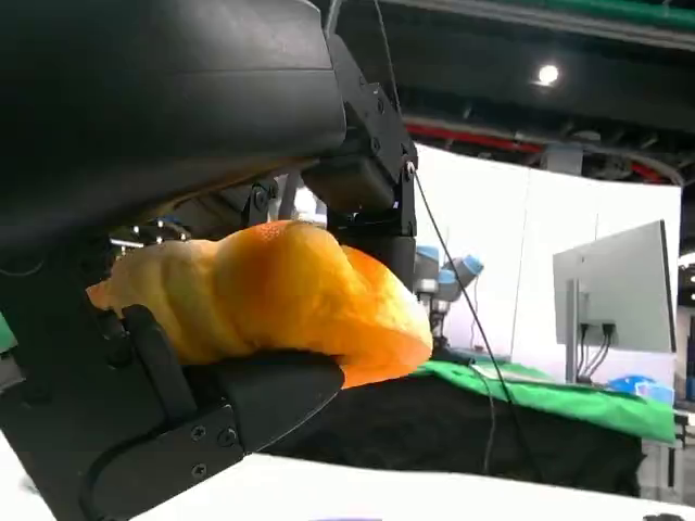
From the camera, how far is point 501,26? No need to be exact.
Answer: The image puts point 501,26 at a depth of 333 centimetres.
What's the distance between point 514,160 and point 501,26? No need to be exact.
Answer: The actual distance between point 514,160 and point 501,26 is close to 155 centimetres.
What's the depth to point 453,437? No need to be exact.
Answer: From the look of it, point 453,437 is 77 centimetres from the camera.
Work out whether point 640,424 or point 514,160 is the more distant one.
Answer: From the camera's viewpoint, the farther of point 640,424 and point 514,160 is point 514,160.
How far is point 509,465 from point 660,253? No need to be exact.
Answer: In the real scene, point 509,465 and point 660,253 are separated by 78 centimetres, point to point.
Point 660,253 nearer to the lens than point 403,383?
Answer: nope
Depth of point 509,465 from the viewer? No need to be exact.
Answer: Relative to the camera, point 509,465 sits at a depth of 76 centimetres.
